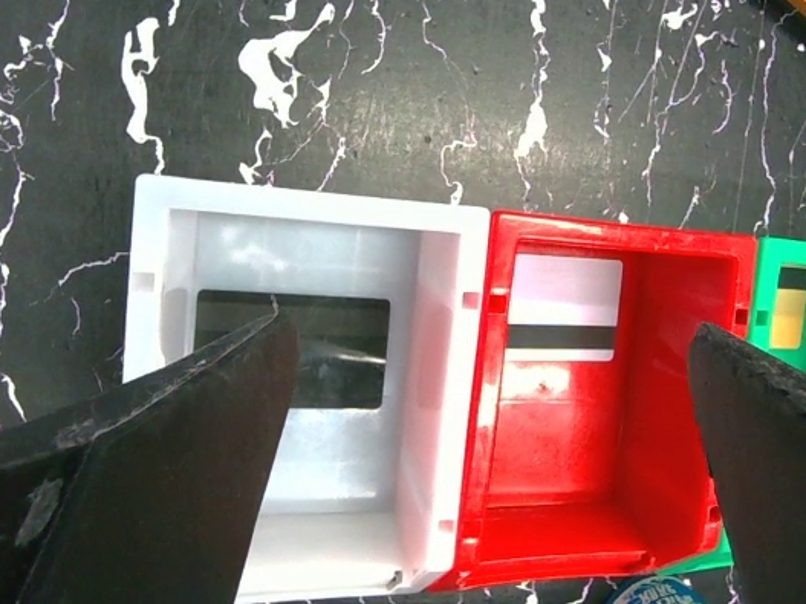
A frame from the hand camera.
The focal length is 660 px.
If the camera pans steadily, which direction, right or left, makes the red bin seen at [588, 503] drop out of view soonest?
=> Left
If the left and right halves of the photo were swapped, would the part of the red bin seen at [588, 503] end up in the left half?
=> Yes
